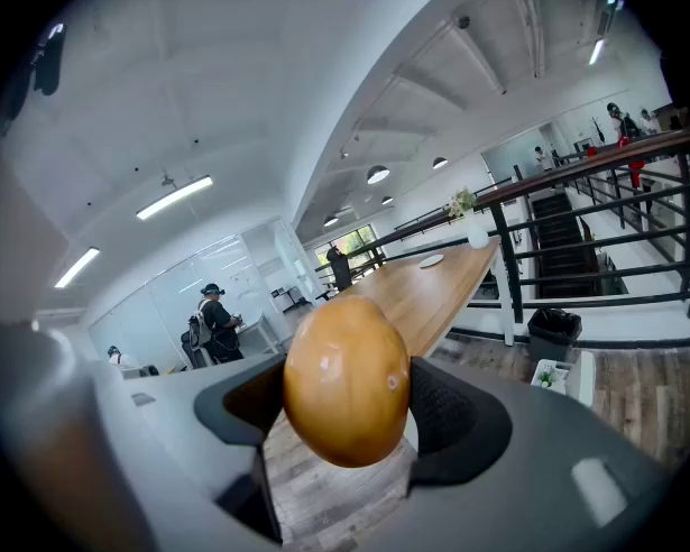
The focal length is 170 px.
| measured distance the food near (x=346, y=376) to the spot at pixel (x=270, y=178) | 442 cm. |
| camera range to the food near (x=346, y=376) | 7 cm. |
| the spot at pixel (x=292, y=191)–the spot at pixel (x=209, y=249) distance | 209 cm. |
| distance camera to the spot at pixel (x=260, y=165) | 288 cm. |
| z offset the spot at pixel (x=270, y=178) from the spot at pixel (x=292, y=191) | 51 cm. |
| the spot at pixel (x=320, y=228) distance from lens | 604 cm. |
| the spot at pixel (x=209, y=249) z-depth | 294 cm. |
